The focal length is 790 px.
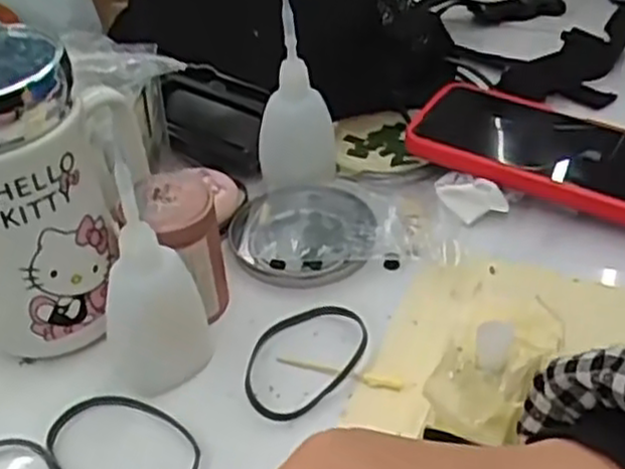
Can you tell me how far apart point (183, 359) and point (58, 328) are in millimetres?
61

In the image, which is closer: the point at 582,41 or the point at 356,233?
the point at 356,233

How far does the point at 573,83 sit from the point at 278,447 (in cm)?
34.8

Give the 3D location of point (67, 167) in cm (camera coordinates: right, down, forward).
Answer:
(-10.2, -2.8, 32.6)

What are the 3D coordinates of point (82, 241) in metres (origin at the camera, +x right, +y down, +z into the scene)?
(-0.102, 0.003, 0.349)

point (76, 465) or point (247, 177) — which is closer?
point (76, 465)

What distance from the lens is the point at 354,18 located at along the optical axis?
50.2 cm

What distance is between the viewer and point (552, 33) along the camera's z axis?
629 millimetres

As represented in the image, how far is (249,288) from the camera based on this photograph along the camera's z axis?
1.331 feet

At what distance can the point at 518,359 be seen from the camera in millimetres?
314

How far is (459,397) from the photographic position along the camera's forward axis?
302 millimetres

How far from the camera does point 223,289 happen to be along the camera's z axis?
39.4cm

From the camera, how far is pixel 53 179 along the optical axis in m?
0.322

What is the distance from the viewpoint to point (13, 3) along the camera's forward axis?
497 millimetres

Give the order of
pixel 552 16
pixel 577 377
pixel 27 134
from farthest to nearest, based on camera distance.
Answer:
pixel 552 16 > pixel 27 134 > pixel 577 377

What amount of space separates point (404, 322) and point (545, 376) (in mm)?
137

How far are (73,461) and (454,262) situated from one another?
0.677 feet

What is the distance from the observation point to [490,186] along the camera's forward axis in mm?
438

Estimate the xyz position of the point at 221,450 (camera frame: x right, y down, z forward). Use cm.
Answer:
(-3.8, 9.0, 32.6)

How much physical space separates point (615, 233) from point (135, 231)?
0.260 m

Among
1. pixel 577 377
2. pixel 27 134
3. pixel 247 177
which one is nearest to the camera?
pixel 577 377

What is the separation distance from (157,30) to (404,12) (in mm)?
171

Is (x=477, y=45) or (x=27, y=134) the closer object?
(x=27, y=134)
